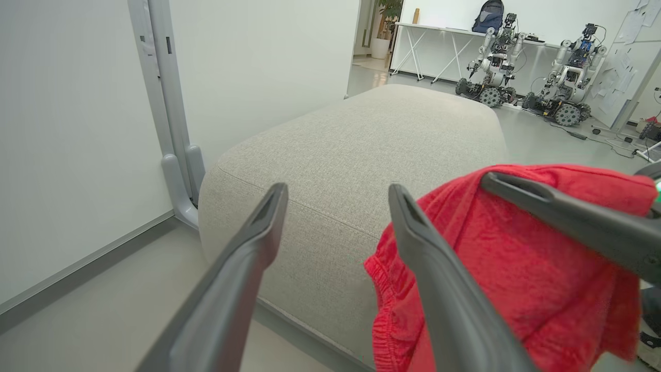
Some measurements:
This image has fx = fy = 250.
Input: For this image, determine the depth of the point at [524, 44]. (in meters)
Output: 2.971
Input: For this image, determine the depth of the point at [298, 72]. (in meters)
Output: 0.956
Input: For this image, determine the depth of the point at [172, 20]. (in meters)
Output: 0.520
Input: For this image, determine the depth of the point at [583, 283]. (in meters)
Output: 0.106
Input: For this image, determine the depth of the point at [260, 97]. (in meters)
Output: 0.824
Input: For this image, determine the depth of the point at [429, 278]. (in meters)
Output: 0.069
